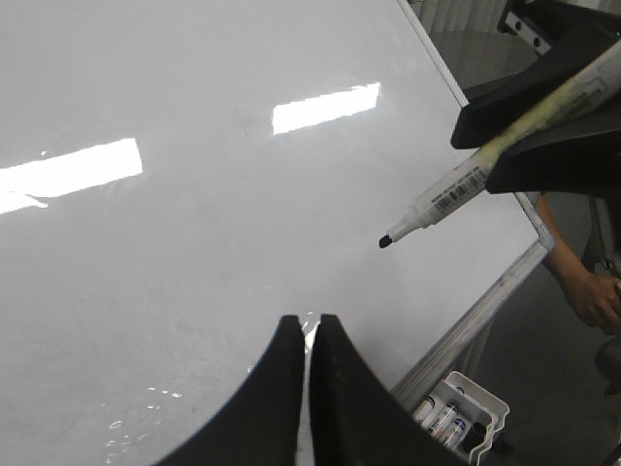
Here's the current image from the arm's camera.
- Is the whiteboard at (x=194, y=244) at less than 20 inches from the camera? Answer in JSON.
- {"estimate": true}
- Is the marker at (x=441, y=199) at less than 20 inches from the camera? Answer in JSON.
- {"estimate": true}
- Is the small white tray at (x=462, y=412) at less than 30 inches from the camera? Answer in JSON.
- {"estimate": true}
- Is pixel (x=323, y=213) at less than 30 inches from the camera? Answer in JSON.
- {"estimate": true}
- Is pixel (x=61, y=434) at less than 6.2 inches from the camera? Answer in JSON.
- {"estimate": false}
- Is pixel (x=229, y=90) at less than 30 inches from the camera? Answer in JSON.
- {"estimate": true}
